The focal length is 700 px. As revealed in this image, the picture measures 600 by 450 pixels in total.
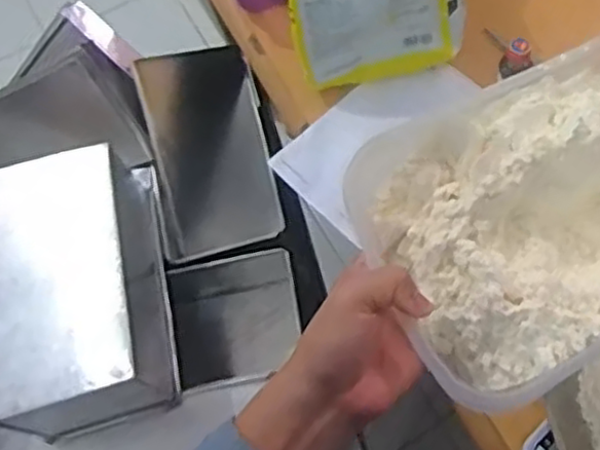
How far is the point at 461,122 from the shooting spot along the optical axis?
1.431ft

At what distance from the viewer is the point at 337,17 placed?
0.663m

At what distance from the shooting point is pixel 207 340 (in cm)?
96.3

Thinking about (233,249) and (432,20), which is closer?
(432,20)

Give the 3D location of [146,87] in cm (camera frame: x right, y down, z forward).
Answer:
(-17.6, -16.6, 88.1)

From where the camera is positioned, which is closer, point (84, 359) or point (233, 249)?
point (84, 359)

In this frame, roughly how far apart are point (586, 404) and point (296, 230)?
1.328 feet

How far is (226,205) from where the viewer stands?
3.050ft

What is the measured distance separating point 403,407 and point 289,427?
926mm

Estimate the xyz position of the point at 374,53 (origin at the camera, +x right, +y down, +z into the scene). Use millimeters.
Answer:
(77, -176, 708)

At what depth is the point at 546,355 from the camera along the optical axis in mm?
388

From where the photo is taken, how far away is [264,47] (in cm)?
76.8

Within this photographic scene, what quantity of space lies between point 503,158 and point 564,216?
0.236 feet

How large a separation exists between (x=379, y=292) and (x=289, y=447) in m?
0.094

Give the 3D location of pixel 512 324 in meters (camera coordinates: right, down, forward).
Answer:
(0.120, 0.056, 0.390)

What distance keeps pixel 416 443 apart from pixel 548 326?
0.934 m

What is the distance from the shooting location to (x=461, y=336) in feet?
1.329

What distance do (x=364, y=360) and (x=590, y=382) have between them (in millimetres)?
242

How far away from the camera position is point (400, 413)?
4.184 ft

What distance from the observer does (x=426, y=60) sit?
71.5cm
